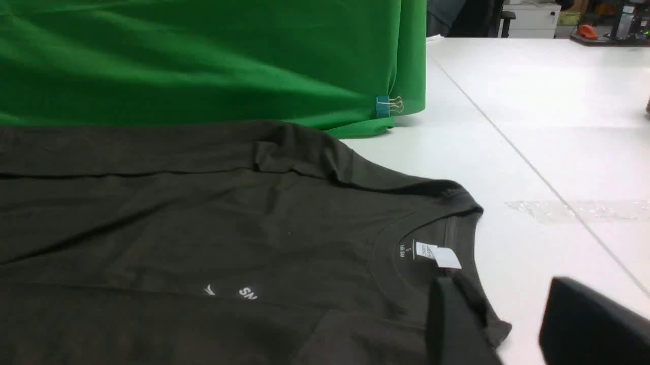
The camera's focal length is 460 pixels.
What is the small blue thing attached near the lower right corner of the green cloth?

A binder clip

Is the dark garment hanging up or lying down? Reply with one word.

Lying

Let me know the depth of the neck label seen at [439, 254]. Roughly is fine. Tell me briefly.

Roughly 42 centimetres.

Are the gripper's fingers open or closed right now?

The gripper is open.

Need depth of the spot at [174, 198] from the camera. Roughly is fine. Answer in a sentence.

The spot at [174, 198] sits about 50 centimetres away.

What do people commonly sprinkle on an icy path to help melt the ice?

Salt

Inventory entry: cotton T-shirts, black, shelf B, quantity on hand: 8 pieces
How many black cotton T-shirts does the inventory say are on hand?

The inventory lists 8 pieces on hand.

